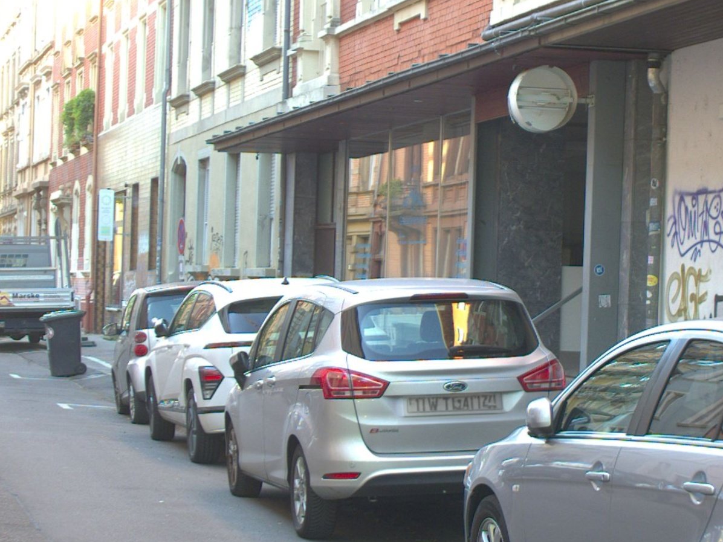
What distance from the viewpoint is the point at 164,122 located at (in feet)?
153

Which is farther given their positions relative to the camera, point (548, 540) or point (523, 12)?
point (523, 12)

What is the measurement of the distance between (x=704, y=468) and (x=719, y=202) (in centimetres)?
956

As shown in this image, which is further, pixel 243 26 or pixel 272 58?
pixel 243 26

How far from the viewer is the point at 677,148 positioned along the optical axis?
1737 cm

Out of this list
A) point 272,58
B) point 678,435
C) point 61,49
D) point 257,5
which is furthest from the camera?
point 61,49

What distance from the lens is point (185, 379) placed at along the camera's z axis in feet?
63.5

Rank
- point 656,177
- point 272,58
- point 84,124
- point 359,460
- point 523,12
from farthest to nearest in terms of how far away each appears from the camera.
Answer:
point 84,124, point 272,58, point 523,12, point 656,177, point 359,460

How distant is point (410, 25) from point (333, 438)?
14.5 meters

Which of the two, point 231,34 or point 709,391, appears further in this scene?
point 231,34

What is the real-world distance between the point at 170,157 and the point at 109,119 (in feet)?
37.2

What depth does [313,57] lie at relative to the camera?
3156 centimetres

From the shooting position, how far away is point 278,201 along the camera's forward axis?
34044mm

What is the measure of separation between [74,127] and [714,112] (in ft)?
168

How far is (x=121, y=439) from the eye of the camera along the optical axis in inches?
797

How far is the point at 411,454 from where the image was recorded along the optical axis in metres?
12.2

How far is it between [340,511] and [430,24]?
13.6 m

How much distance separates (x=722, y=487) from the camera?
6927 mm

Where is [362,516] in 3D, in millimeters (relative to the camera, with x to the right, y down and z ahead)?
(5, 1492, 12675)

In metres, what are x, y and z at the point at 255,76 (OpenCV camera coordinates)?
(-1.84, -3.35, 35.94)

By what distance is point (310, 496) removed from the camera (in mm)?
12900

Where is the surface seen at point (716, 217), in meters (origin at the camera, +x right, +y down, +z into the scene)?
(2.84, -0.43, 16.72)

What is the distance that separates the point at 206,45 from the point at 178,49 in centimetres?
455
